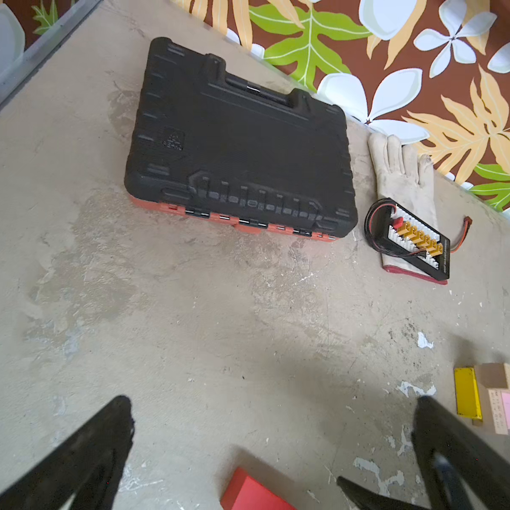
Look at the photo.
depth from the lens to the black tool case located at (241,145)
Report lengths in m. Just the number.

0.317

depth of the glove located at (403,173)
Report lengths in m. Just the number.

0.493

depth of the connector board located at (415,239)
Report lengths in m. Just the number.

0.423

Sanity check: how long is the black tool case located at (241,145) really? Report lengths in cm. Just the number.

25.5

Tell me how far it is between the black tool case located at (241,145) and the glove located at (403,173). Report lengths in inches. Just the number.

12.3

